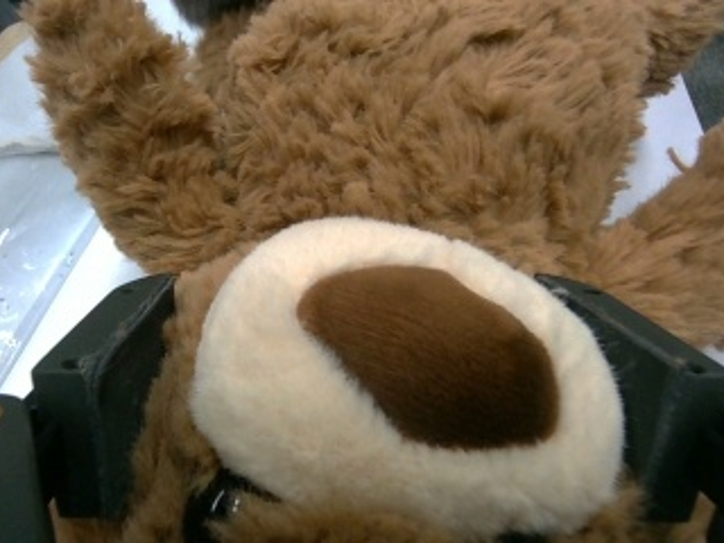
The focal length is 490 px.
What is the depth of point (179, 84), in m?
0.131
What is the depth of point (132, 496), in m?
0.073
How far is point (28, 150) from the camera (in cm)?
32.4
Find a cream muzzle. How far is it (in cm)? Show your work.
Location: (406, 374)
Endpoints: (202, 337), (620, 416)
Apparent size = √((620 − 202)² + (416 − 337)²) = 425 px
Physical size ≈ 6.0 cm
Depth = focal length × physical size ÷ apparent size = 490 × 6.0 ÷ 425 = 6.9 cm
